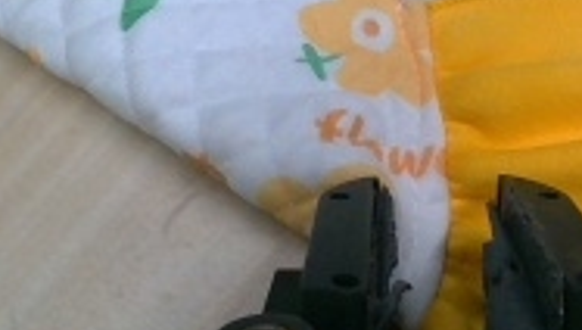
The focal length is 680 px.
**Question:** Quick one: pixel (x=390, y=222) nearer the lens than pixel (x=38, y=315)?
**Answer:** yep

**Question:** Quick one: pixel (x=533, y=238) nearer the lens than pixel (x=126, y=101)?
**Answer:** yep

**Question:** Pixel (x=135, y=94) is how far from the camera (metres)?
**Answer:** 0.110 metres

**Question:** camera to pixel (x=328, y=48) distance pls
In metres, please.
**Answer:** 0.108 metres

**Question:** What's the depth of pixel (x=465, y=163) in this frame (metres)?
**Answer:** 0.100 metres

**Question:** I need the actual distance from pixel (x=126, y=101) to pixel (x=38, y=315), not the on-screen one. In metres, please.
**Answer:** 0.038 metres

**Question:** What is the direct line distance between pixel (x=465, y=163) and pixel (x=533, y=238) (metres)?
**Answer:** 0.023 metres

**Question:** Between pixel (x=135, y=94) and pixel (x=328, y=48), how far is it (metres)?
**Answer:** 0.031 metres

